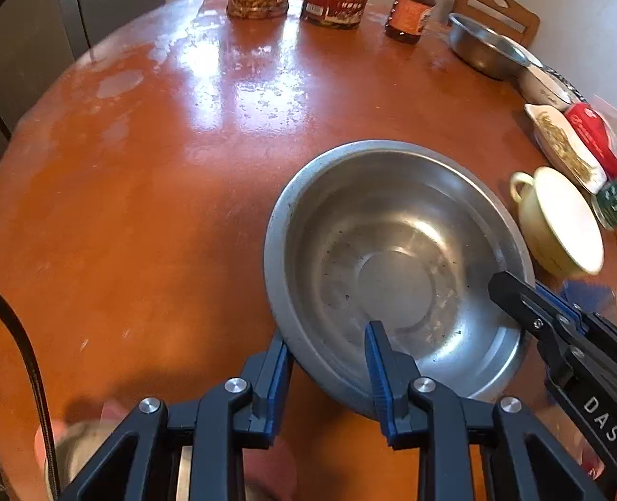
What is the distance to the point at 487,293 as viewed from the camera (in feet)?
0.49

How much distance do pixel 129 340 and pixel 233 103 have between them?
8.48 inches

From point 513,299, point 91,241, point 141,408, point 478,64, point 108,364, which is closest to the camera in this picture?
point 141,408

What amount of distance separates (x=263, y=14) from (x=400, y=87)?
0.807 feet

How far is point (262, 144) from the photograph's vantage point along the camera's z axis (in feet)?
0.73

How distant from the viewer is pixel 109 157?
0.660 ft

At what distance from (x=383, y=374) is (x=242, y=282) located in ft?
0.37

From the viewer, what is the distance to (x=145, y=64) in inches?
10.30

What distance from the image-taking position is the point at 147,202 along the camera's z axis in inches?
7.44

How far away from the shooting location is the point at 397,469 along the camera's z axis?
136 millimetres

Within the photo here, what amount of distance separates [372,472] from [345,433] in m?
0.03

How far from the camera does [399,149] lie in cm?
15.1

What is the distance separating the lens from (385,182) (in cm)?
16.1

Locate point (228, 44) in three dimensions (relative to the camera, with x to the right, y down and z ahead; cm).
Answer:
(-10.6, -25.8, 29.0)

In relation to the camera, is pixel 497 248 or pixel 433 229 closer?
pixel 497 248

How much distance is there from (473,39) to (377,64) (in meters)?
0.20

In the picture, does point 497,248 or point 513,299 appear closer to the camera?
point 513,299

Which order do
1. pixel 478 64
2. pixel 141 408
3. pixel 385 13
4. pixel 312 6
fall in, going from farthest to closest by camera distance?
pixel 385 13 → pixel 478 64 → pixel 312 6 → pixel 141 408

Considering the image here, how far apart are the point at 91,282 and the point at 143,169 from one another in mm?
96

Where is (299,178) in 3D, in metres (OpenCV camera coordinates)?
(-0.004, -0.034, 0.134)

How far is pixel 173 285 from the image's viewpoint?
0.17 m

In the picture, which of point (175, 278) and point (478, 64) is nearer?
point (175, 278)

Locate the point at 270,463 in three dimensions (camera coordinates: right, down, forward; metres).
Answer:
(-0.023, 0.115, 0.126)
